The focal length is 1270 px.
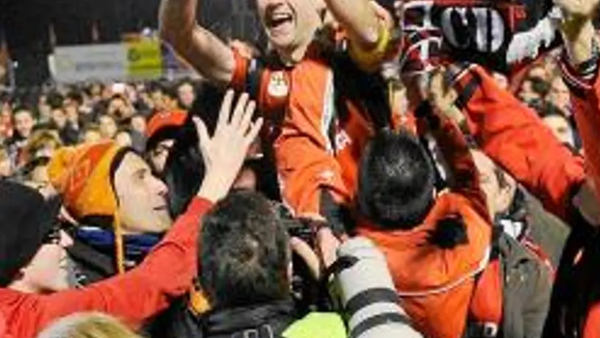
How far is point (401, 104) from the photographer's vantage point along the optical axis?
5.07 metres

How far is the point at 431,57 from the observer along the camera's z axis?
3.26 meters

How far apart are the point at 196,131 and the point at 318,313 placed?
5.38 feet

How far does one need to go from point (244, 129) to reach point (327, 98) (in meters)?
0.59

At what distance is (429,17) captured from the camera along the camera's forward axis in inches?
126

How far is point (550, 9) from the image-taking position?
296cm

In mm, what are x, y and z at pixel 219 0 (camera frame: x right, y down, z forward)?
(-433, -910, 6826)

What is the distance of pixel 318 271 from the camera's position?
368cm

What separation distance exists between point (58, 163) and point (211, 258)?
7.49 feet

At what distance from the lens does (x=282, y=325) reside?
10.5ft

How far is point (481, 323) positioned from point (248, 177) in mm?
1246

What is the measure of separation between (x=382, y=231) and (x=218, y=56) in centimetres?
110

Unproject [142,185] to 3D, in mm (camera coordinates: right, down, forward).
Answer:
(-566, 60, 4551)

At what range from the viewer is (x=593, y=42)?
2862 millimetres

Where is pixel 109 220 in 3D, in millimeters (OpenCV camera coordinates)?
(-677, 184, 4506)

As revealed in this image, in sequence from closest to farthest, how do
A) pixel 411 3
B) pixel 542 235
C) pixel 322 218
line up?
pixel 411 3 < pixel 322 218 < pixel 542 235

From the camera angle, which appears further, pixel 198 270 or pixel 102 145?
pixel 102 145

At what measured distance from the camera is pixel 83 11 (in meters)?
63.1

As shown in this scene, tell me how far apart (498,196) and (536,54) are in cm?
262

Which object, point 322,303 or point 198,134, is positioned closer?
point 322,303

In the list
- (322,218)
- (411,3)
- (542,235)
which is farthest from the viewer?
(542,235)

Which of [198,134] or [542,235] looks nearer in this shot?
[198,134]

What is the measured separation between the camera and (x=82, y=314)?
2.78 meters
